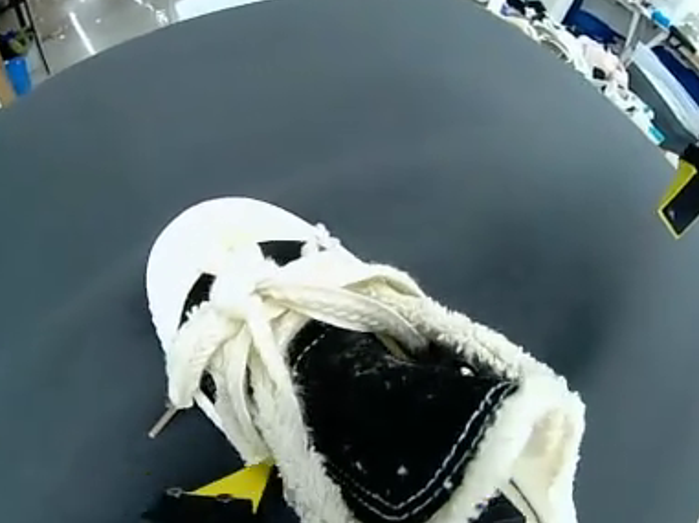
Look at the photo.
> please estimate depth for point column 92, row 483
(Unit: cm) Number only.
13.2
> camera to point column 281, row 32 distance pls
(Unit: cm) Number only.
35.7
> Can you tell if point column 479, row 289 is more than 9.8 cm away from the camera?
yes
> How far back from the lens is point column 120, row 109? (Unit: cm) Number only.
26.6
